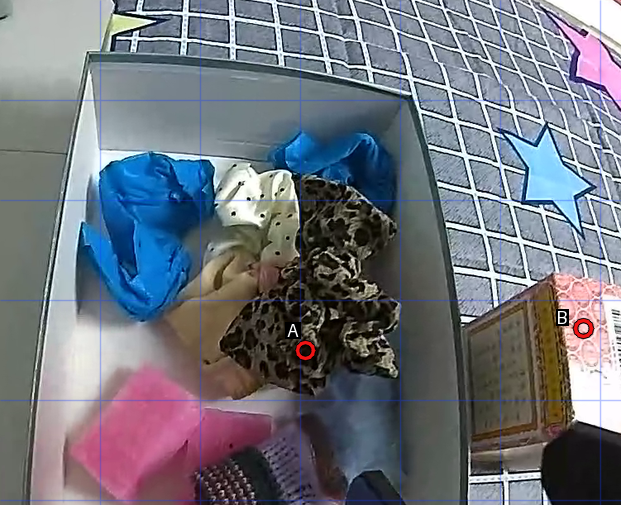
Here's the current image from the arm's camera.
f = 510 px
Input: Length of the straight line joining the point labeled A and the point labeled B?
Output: 137 mm
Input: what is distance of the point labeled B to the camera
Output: 215 mm
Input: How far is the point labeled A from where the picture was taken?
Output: 233 mm
